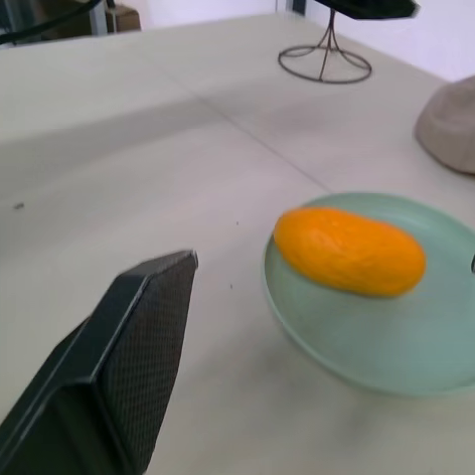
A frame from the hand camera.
grip width for the fruit (millimeters): 55
depth of the fruit (millimeters): 272
est. length of the fruit (millimeters): 111
